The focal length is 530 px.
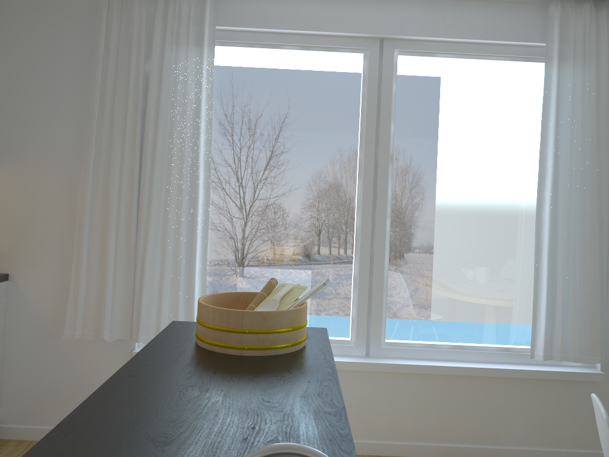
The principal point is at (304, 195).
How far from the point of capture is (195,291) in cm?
299

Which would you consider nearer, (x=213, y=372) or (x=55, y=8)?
(x=213, y=372)

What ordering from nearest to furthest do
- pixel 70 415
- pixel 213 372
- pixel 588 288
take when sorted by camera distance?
pixel 70 415 → pixel 213 372 → pixel 588 288

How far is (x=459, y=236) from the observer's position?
320 cm

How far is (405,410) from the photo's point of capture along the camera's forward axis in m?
3.07

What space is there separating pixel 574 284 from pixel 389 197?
115cm

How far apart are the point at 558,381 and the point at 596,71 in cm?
182

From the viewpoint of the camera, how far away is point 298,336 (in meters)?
1.72

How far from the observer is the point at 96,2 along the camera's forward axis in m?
3.11

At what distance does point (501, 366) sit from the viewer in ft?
10.1

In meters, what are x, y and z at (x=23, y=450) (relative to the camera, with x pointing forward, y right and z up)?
(2.91, -1.55, -1.41)

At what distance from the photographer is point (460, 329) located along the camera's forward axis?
318cm

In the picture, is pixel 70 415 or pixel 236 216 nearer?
pixel 70 415

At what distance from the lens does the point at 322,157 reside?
3.20 meters

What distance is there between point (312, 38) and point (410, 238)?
1348 millimetres

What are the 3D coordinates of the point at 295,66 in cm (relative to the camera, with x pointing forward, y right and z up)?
(321, -6, 79)

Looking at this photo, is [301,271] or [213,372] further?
[301,271]

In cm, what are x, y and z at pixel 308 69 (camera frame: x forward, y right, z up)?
(321, 2, 76)

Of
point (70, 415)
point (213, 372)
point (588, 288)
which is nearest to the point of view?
point (70, 415)

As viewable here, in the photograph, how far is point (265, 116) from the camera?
3200 mm

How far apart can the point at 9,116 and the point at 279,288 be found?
2.13m

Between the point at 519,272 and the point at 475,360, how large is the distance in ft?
1.94

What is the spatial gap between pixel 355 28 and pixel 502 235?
5.03 feet
